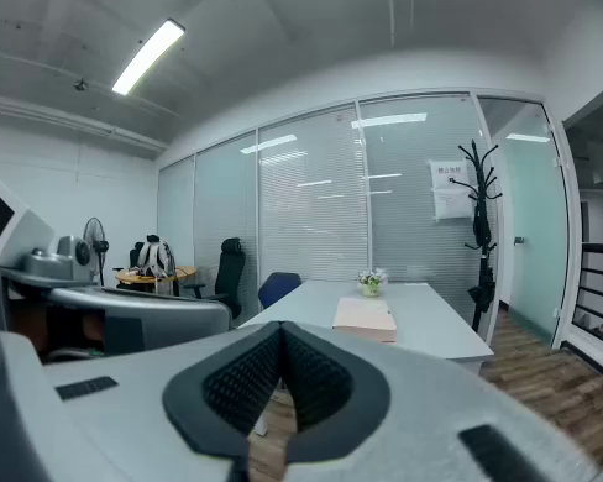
> depth of the spot at 409,193
(in cm) A rough figure will do. Answer in a sentence.
The photo places the spot at 409,193 at a depth of 134 centimeters.
> More than 280 centimeters between the camera and the spot at 417,134?
no
> Please tell me the depth of the point located at 363,318 as seen from the camera. (in cm) A rough figure will do. Answer in a sentence.
The camera depth at the point located at 363,318 is 72 centimeters.
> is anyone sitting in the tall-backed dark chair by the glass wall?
no, it's empty
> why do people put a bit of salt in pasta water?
it seasons the pasta while it cooks so it doesn't taste bland.
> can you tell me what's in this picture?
it's a wide-angle view of an office with a white table, some chairs, a black coat stand and frosted glass partitions, with a dark gripper in the foreground.
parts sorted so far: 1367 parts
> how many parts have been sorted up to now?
1367 parts
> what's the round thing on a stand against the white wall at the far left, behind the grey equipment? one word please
fan
> What is the distance between the camera and the spot at 298,265 (cm)? A rough figure will do. Answer in a sentence.
From the viewpoint of this photo, the spot at 298,265 is 170 centimeters away.
